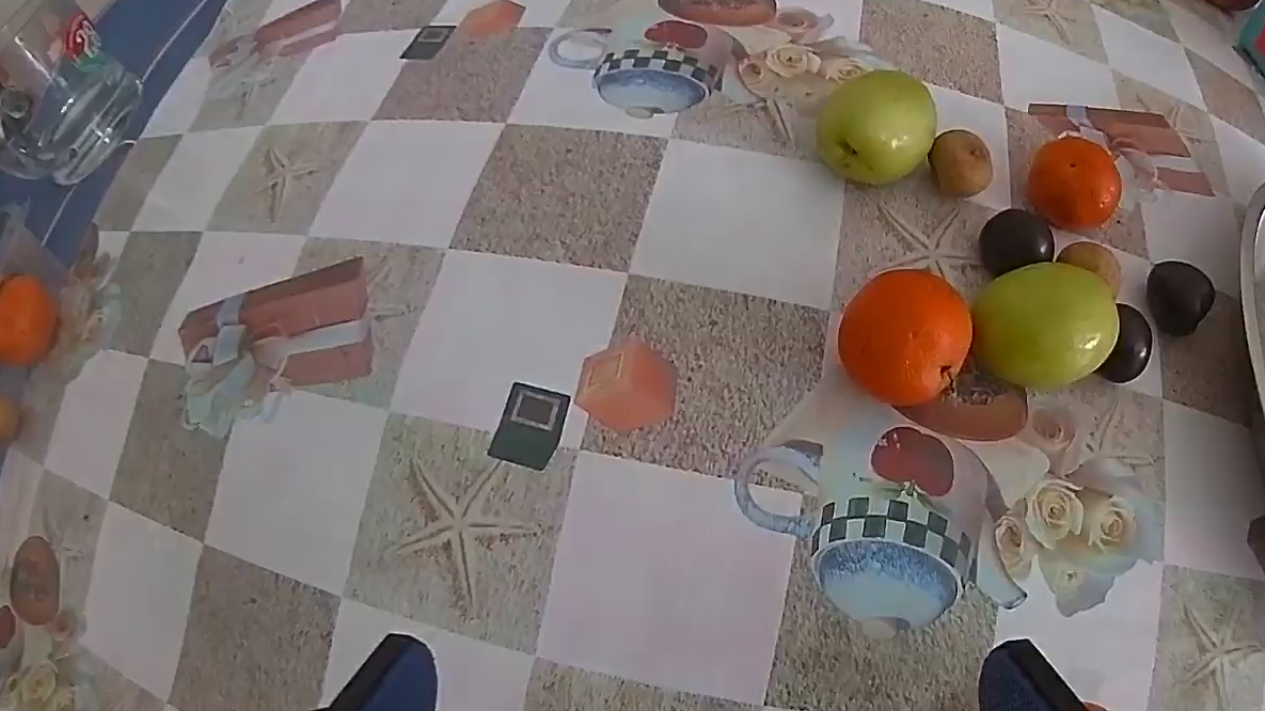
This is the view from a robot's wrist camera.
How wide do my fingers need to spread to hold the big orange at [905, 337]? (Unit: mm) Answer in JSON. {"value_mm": 36}
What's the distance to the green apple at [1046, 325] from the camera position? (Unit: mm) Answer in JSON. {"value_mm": 171}
